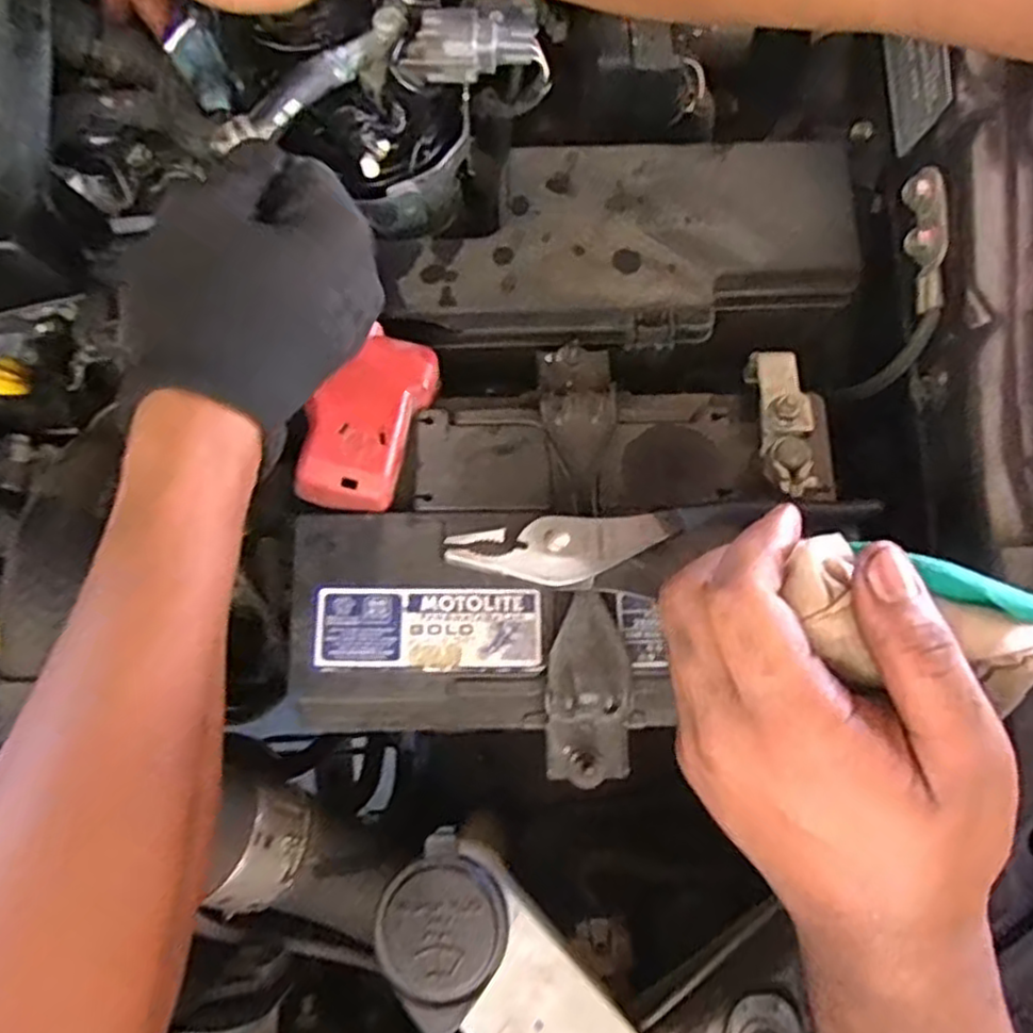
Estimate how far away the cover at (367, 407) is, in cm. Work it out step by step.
Endpoints: (396, 338), (326, 509)
True size ~ 9.0 cm
Size in the image = sqrt((396 - 326)**2 + (509 - 338)**2) = 185 px
Focal length ~ 750 px
Depth = focal length * true size / size in the image = 750 * 9.0 / 185 = 36.5 cm
